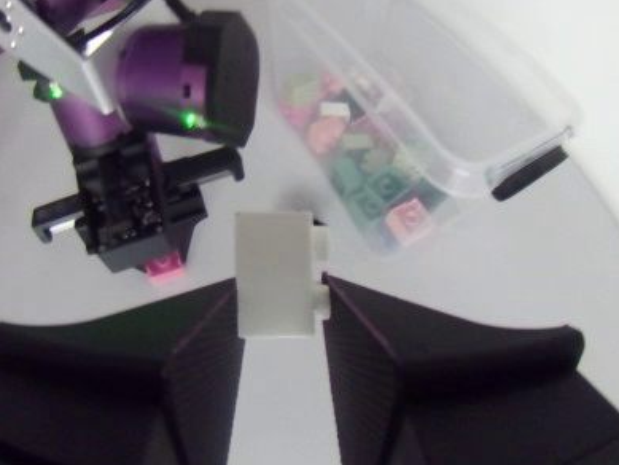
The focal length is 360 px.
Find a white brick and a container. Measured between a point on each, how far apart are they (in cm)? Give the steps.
White brick: at (276, 271), depth ≈ 10.1 cm
Container: at (463, 97), depth ≈ 34.2 cm
Gap across the image ≈ 22.2 cm
Depth gap = 34.2 - 10.1 = 24.1 cm
Total distance = √(gap across the image² + depth gap²) = √(22.2² + 24.1²) = 32.8 cm
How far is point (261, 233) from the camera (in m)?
0.102
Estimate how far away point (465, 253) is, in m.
0.342
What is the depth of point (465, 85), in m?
0.335
